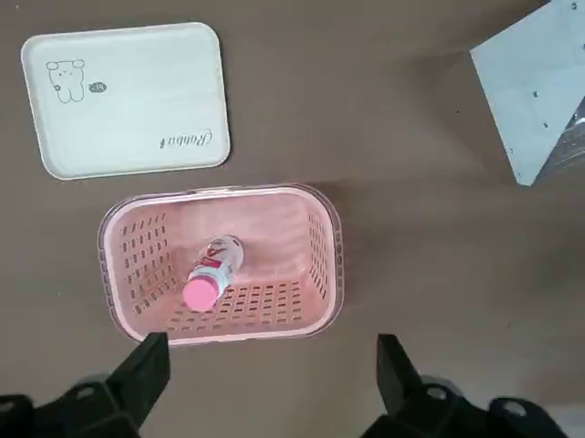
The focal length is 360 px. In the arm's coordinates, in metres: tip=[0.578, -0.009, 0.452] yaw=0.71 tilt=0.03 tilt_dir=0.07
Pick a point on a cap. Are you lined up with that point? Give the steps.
Cap: pixel (202, 289)
Going straight down, the gripper lands at: (287, 215)
Gap right in the image ≈ -0.097 m
Gap up in the image ≈ -0.062 m
Image right, in the arm's axes = (cos(yaw), sin(yaw)) = (cos(0.71), sin(0.71)) = (0.758, 0.652)
Image up, in the arm's axes = (-sin(yaw), cos(yaw)) = (-0.652, 0.758)
Move = gap right * image right + gap up * image up = -0.097 * (0.758, 0.652) + (-0.062) * (-0.652, 0.758) = (-0.033, -0.110) m
New position = tip + move = (0.578, -0.009) + (-0.033, -0.110) = (0.545, -0.119) m
Length of the move = sqrt((-0.033)^2 + (-0.110)^2) = 0.115 m
Lined up (within 0.02 m)? 0.115 >= 0.02, so no
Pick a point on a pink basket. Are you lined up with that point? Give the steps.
Pink basket: pixel (285, 294)
Going straight down, the gripper lands at: (287, 215)
Gap right in the image ≈ -0.003 m
Gap up in the image ≈ -0.119 m
Image right, in the arm's axes = (cos(yaw), sin(yaw)) = (cos(0.71), sin(0.71)) = (0.758, 0.652)
Image up, in the arm's axes = (-sin(yaw), cos(yaw)) = (-0.652, 0.758)
Move = gap right * image right + gap up * image up = -0.003 * (0.758, 0.652) + (-0.119) * (-0.652, 0.758) = (0.075, -0.092) m
New position = tip + move = (0.578, -0.009) + (0.075, -0.092) = (0.653, -0.101) m
Length of the move = sqrt(0.075^2 + (-0.092)^2) = 0.119 m
Lined up (within 0.02 m)? 0.119 >= 0.02, so no
